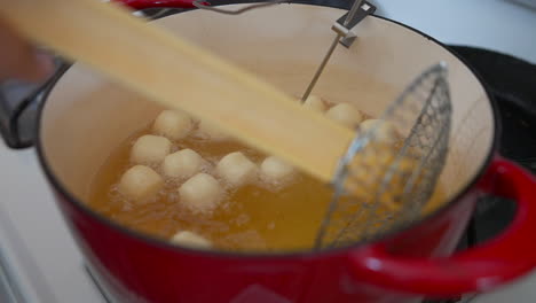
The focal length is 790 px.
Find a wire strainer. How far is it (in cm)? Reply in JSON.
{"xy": [388, 169], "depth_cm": 42.2}
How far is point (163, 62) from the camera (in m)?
0.398
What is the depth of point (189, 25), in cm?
60.7
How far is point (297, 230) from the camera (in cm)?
52.5
